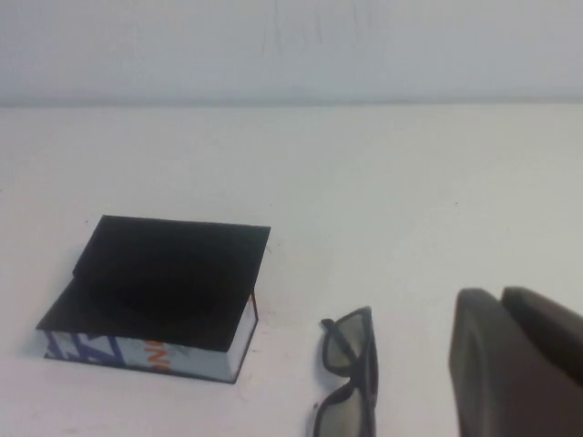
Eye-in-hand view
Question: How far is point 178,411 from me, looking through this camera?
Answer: I'd estimate 41.9 centimeters.

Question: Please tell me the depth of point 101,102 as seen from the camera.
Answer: I'd estimate 85.6 centimeters.

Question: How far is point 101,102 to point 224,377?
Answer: Straight line: 57.9 centimeters.

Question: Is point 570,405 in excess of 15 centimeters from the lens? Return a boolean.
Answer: False

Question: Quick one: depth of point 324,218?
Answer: Roughly 58.9 centimeters.

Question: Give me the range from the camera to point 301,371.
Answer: About 43.5 centimeters from the camera.

